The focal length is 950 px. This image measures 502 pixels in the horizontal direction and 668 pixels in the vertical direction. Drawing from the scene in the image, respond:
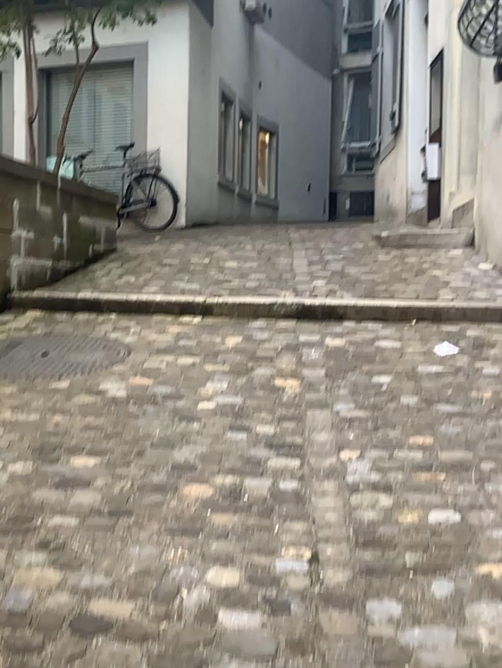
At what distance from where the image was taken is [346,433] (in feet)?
10.1

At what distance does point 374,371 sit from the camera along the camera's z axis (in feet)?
12.2

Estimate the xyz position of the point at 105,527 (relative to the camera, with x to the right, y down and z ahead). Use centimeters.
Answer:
(-37, 49, 242)

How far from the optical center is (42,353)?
389 cm

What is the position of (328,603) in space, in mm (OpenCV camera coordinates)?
(172, 597, 2120)

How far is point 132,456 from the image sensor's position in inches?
113

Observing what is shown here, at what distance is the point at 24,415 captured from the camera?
3.17 meters

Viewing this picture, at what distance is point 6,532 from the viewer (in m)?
2.37

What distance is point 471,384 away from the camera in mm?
3546

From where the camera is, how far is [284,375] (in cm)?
367

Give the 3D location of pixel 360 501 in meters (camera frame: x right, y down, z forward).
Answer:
(0.30, 0.46, 2.61)

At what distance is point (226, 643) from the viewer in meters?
1.96
